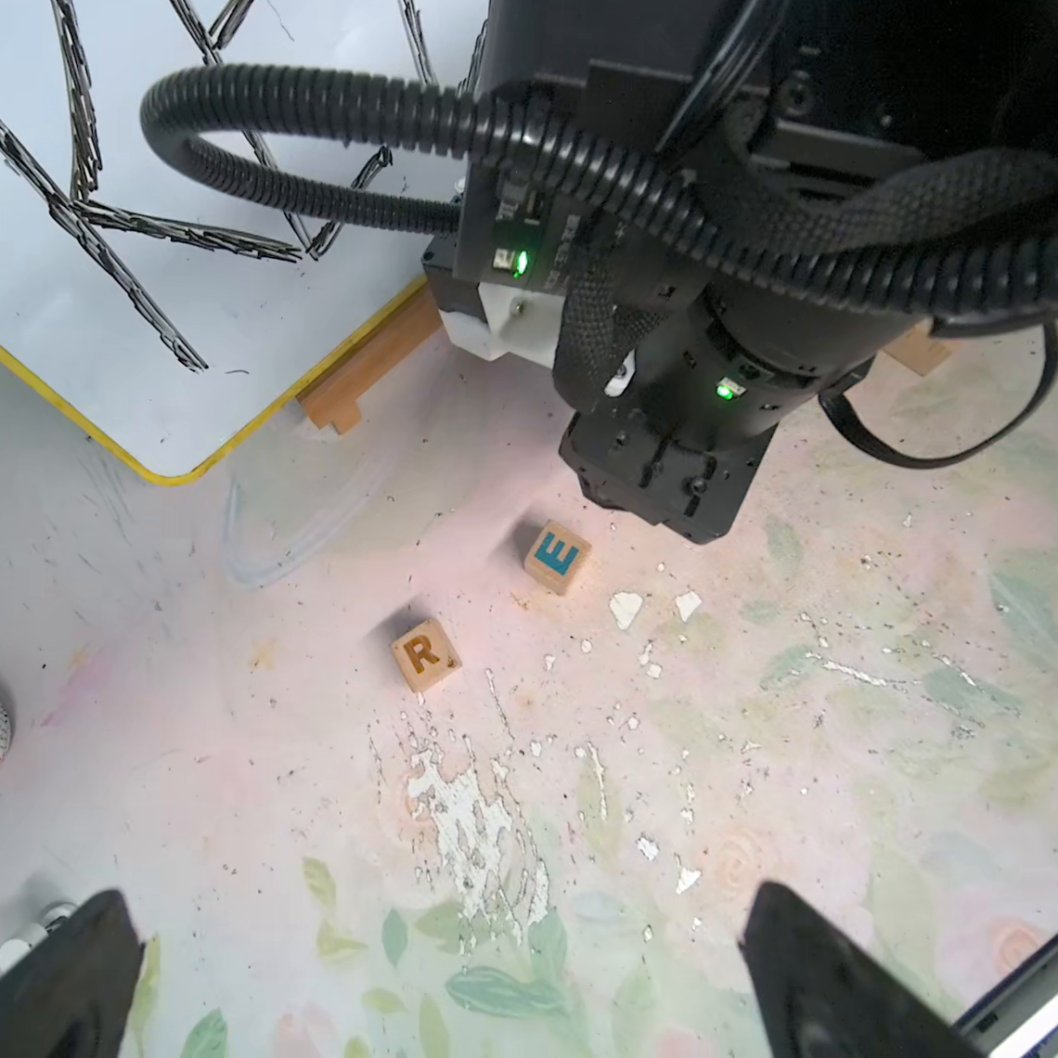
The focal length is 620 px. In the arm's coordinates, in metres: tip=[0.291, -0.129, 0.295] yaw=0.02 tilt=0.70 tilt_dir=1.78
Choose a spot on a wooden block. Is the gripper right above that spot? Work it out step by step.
Wooden block: at (424, 653)
Spot straight below the gripper: (515, 736)
Error right in the image: about -0.049 m
Error up in the image: about 0.044 m
Image right, in the arm's axes = (cos(yaw), sin(yaw)) = (cos(0.02), sin(0.02)) = (1.000, 0.020)
Image up, in the arm's axes = (-sin(yaw), cos(yaw)) = (-0.020, 1.000)
Move = error right * image right + error up * image up = -0.049 * (1.000, 0.020) + 0.044 * (-0.020, 1.000) = (-0.050, 0.043) m
Goal = tip + move = (0.291, -0.129) + (-0.050, 0.043) = (0.241, -0.086) m
Length of the move = sqrt((-0.050)^2 + 0.043^2) = 0.066 m
Lined up (within 0.02 m)? 0.066 >= 0.02, so no
